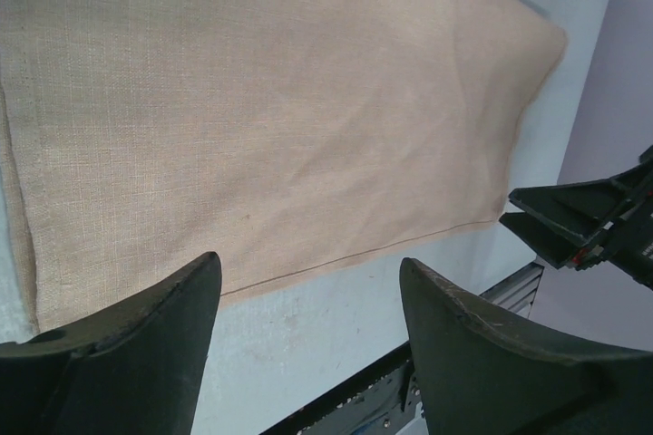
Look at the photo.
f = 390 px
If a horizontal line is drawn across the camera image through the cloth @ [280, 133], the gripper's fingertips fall below it.
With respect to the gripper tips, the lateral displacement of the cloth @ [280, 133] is 1.9 cm left.
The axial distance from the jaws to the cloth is 12.1 cm.
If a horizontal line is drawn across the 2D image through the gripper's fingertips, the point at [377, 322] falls below it.
